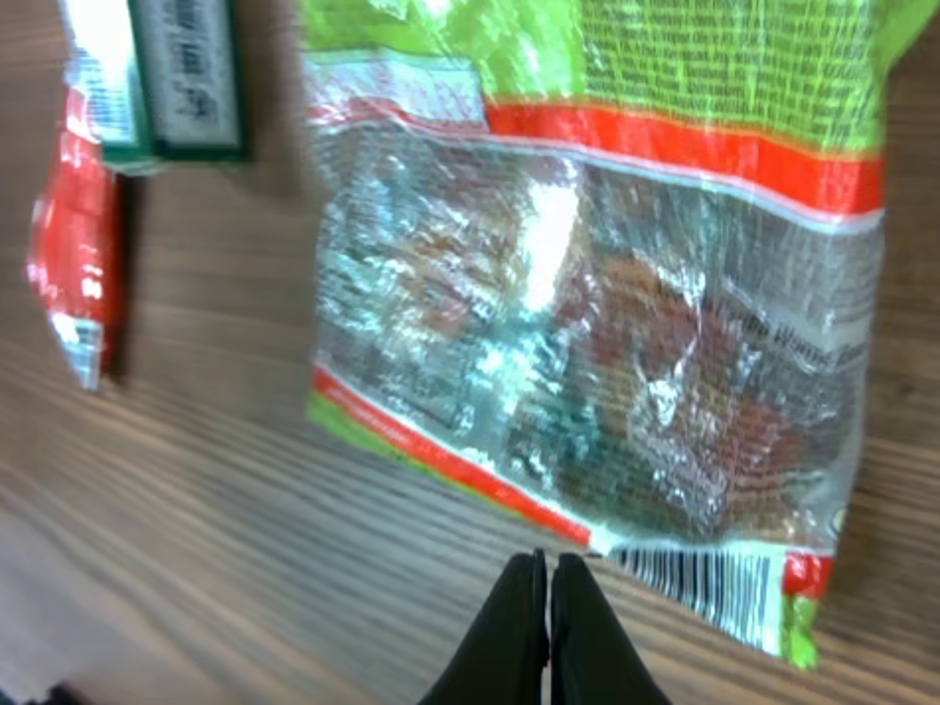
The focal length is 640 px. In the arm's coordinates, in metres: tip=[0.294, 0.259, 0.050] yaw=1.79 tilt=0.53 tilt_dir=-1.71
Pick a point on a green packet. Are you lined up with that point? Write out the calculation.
Green packet: pixel (151, 70)
Going straight down, the gripper lands at: (674, 443)
Error right in the picture ≈ -0.137 m
Error up in the picture ≈ 0.086 m
Picture right, in the arm's axes = (cos(yaw), sin(yaw)) = (cos(1.79), sin(1.79)) = (-0.217, 0.976)
Picture up, in the arm's axes = (-sin(yaw), cos(yaw)) = (-0.976, -0.217)
Move = error right × picture right + error up × picture up = -0.137 × (-0.217, 0.976) + 0.086 × (-0.976, -0.217) = (-0.054, -0.152) m
New position = tip + move = (0.294, 0.259) + (-0.054, -0.152) = (0.240, 0.107) m
Distance to move = √((-0.054)² + (-0.152)²) = 0.161 m
Lined up (within 0.02 m)? 0.161 ≥ 0.02, so no
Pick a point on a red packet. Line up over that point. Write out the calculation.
Red packet: pixel (72, 259)
Going straight down, the gripper lands at: (674, 443)
Error right in the picture ≈ -0.222 m
Error up in the picture ≈ 0.030 m
Picture right, in the arm's axes = (cos(yaw), sin(yaw)) = (cos(1.79), sin(1.79)) = (-0.217, 0.976)
Picture up, in the arm's axes = (-sin(yaw), cos(yaw)) = (-0.976, -0.217)
Move = error right × picture right + error up × picture up = -0.222 × (-0.217, 0.976) + 0.030 × (-0.976, -0.217) = (0.019, -0.223) m
New position = tip + move = (0.294, 0.259) + (0.019, -0.223) = (0.313, 0.036) m
Distance to move = √(0.019² + (-0.223)²) = 0.224 m
Lined up before the move (within 0.02 m)? 0.224 ≥ 0.02, so no
